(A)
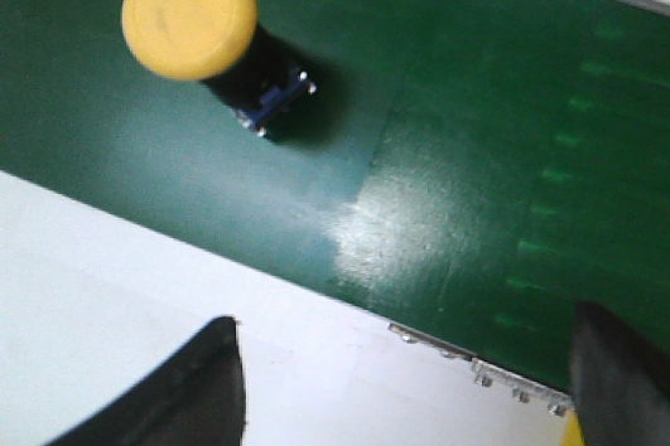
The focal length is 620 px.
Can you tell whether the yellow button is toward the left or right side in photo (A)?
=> left
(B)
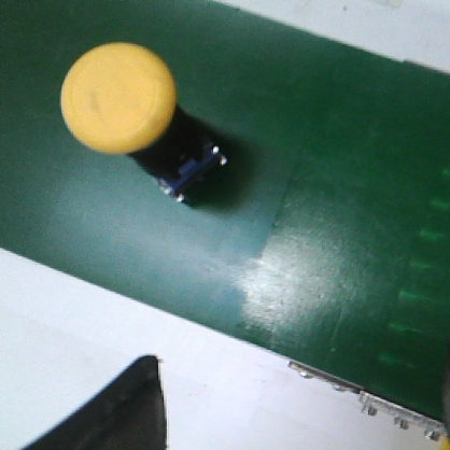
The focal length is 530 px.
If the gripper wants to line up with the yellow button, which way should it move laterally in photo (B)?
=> left
